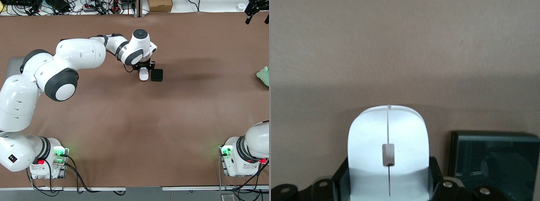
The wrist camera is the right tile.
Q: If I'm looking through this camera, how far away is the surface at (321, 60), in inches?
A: Roughly 6 in.
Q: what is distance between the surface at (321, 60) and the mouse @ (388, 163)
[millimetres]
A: About 94 mm, straight-line.
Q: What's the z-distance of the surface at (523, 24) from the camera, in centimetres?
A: Estimated at 16 cm.
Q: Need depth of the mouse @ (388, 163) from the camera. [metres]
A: Maybe 0.14 m.
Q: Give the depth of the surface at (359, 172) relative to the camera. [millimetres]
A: The camera is 141 mm from the surface at (359, 172).
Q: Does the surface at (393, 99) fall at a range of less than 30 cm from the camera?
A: Yep.
